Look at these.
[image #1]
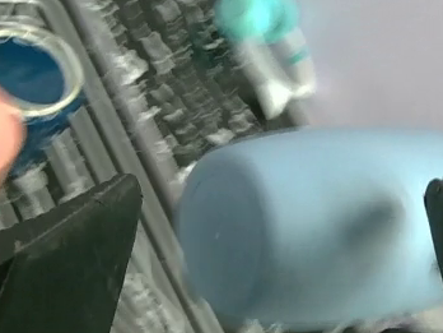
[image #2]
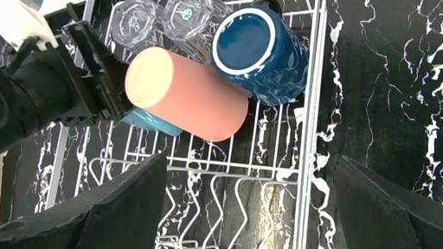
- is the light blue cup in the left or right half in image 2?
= left
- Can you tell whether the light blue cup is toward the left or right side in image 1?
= right
